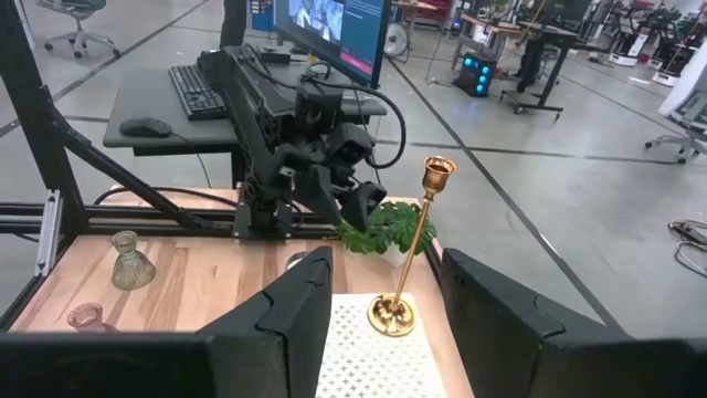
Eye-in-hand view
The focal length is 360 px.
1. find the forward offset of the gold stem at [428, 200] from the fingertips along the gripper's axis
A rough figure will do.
approx. 25 centimetres
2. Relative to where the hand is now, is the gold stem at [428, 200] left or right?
right
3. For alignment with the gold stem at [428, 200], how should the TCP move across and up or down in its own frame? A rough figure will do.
7 centimetres right, then 8 centimetres down
